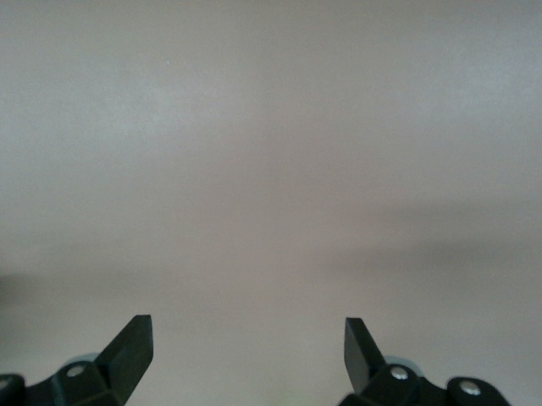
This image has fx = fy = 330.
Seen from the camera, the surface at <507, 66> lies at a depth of 49.4 centimetres.
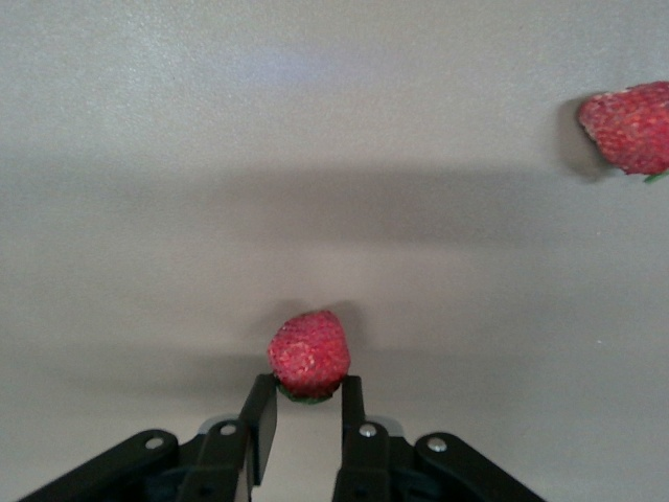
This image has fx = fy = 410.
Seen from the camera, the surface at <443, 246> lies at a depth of 16.3 centimetres.
